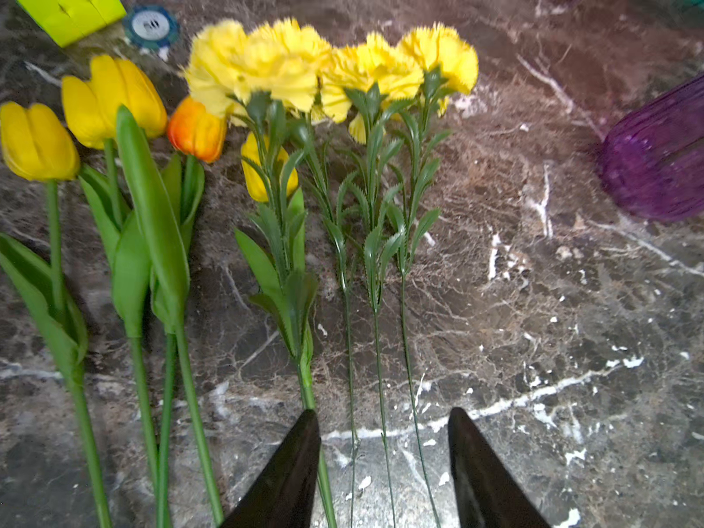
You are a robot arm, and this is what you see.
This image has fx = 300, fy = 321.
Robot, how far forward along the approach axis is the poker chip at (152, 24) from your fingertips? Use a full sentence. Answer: Measured along the approach axis, the fingertips are short of the poker chip at (152, 24) by 23.5 centimeters.
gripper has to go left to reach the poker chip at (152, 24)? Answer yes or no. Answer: Yes
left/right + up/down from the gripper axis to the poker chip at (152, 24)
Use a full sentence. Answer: The alignment correction needed for the poker chip at (152, 24) in the tool frame is 18.8 centimeters to the left and 13.8 centimeters up.
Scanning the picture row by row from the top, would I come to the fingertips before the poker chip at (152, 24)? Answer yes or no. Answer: No.
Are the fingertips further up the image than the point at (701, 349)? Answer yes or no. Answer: No.
